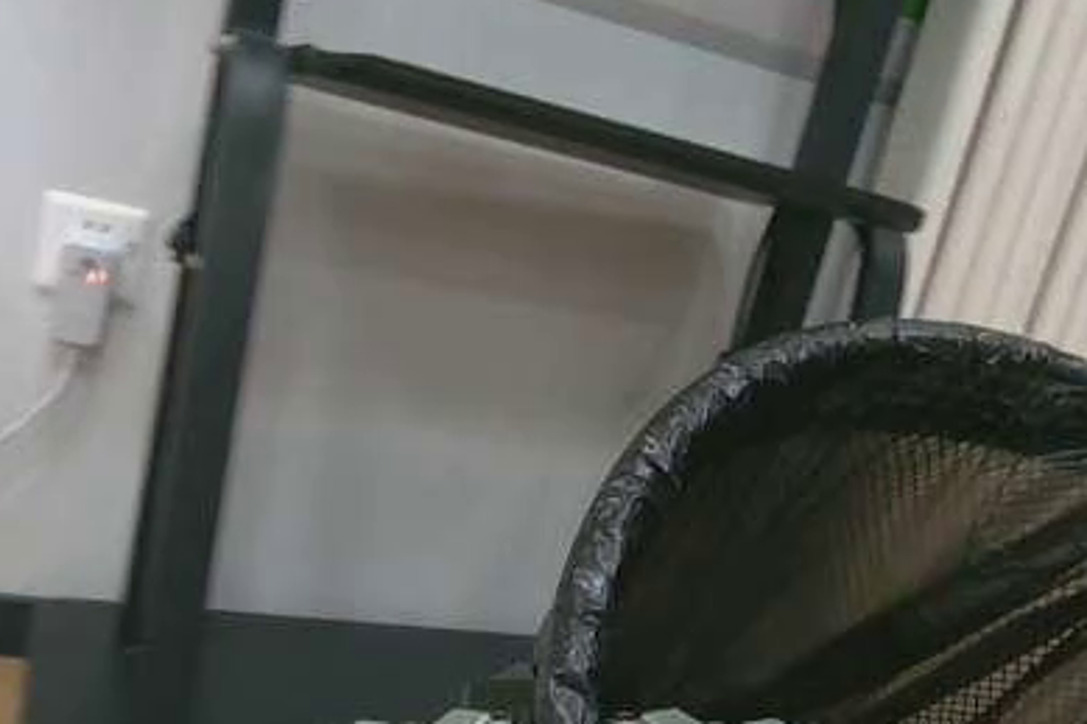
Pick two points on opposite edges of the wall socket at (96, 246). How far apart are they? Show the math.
Physical size ≈ 8.4 cm
Edges: (36, 237), (138, 253)
Size in pixels = √((138 - 36)² + (253 - 237)²) = 103 px
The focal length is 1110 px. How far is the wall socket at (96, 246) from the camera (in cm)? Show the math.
Depth = focal length × physical size / size in pixels = 1110 × 8.4 / 103 = 90.5 cm
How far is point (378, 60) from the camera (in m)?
0.677
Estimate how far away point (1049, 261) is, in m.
1.071
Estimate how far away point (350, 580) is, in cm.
111.4
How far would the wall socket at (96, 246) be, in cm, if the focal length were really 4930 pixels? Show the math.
Depth = focal length × physical size / size in pixels = 4930 × 8.4 / 103 = 402.1 cm
